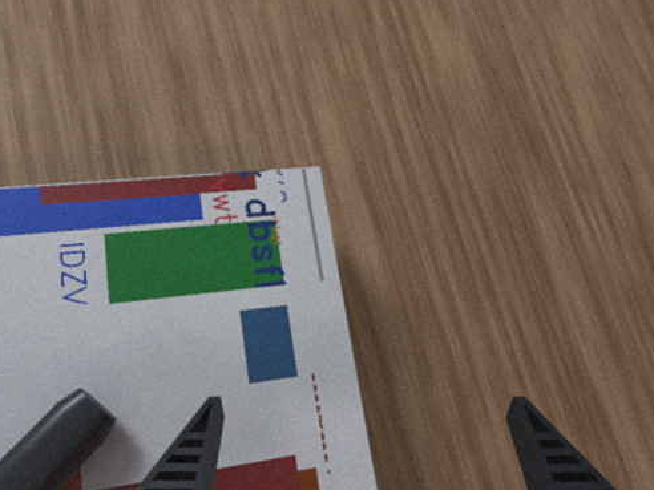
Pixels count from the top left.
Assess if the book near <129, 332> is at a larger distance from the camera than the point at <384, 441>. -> No.
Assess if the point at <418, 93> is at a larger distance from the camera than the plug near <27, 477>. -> Yes.
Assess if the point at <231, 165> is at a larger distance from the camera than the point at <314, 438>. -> Yes.
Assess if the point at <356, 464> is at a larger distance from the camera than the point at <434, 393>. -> No.
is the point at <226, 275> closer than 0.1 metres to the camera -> No.
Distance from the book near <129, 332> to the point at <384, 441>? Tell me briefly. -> The point at <384, 441> and the book near <129, 332> are 0.097 metres apart.
